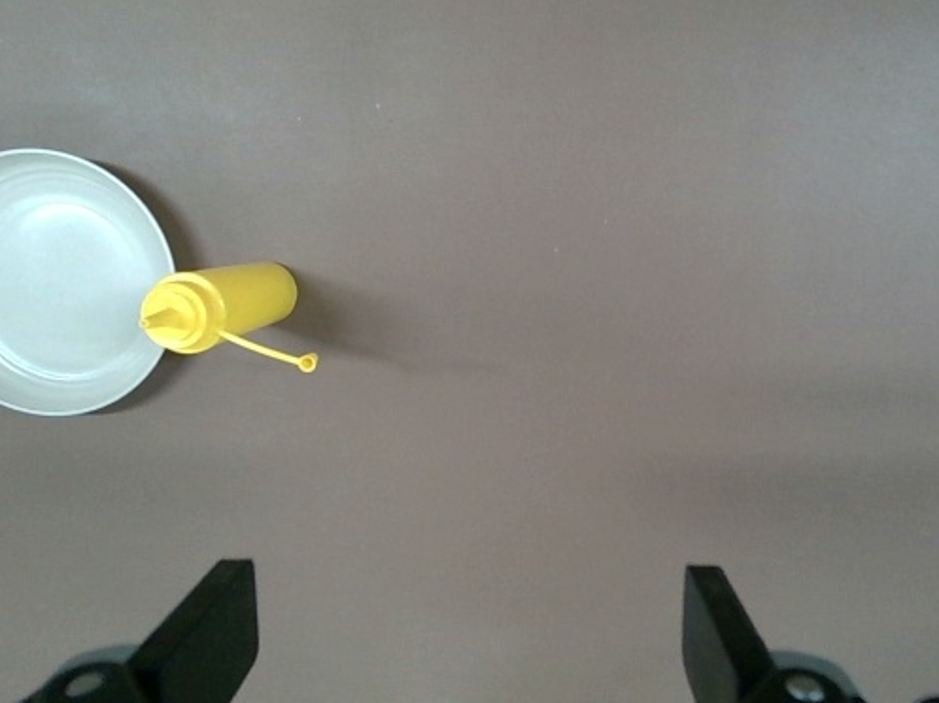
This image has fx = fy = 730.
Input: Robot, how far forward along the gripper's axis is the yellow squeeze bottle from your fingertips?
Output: ~25.4 centimetres
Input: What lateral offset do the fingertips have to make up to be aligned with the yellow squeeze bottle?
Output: 17.3 centimetres to the left
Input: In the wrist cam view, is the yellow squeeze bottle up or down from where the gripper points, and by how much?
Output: 3.3 centimetres up
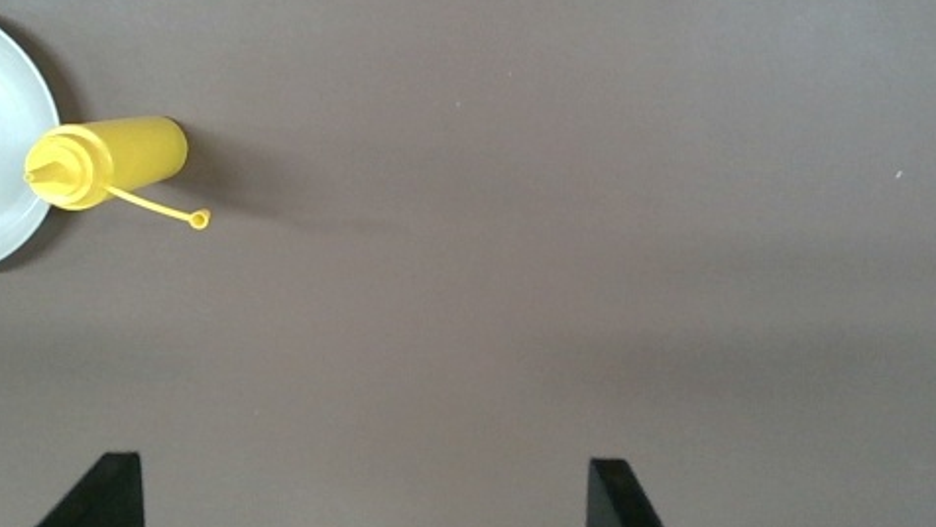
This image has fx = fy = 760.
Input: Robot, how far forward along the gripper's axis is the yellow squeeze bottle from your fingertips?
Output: ~25.6 centimetres
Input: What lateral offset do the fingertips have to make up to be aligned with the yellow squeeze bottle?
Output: 16.8 centimetres to the left
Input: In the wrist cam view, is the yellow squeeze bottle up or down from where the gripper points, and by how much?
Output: 4.9 centimetres up
